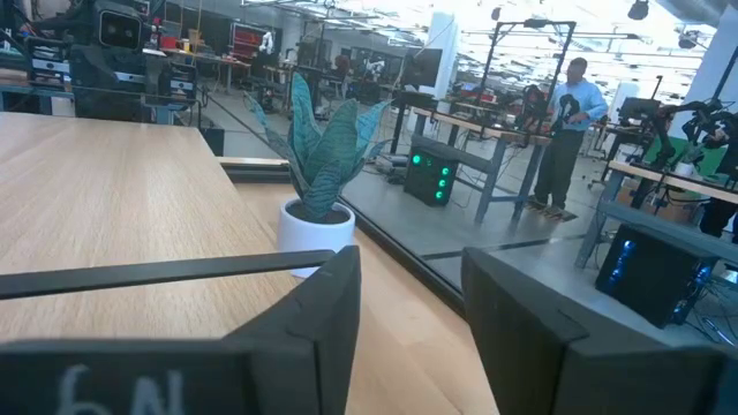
(1) Report the depth value at the spot at (x=509, y=317). I need it in inches.
Solution: In camera coordinates, the spot at (x=509, y=317) has a depth of 3.0 inches.
(2) depth from camera for the spot at (x=228, y=164)
I need it in inches.
Solution: The spot at (x=228, y=164) appears at a camera distance of 29.8 inches.
(3) How far back is the spot at (x=373, y=59) relative to the spot at (x=424, y=395), as seen by the camera (inches)?
Solution: In this image, the spot at (x=373, y=59) is behind the spot at (x=424, y=395) by roughly 156.5 inches.
(4) What distance separates the spot at (x=322, y=58) from the camera (inches)?
Solution: Judging by eye, the spot at (x=322, y=58) is 170.7 inches from the camera.
(5) i need the depth for the spot at (x=464, y=391)
I need it in inches.
Solution: The distance from the camera to the spot at (x=464, y=391) comes out to 12.9 inches.
(6) Calculate the distance from the spot at (x=509, y=317) to the spot at (x=373, y=59). I need it in inches.
Solution: The distance from the spot at (x=509, y=317) to the spot at (x=373, y=59) is 179.1 inches.
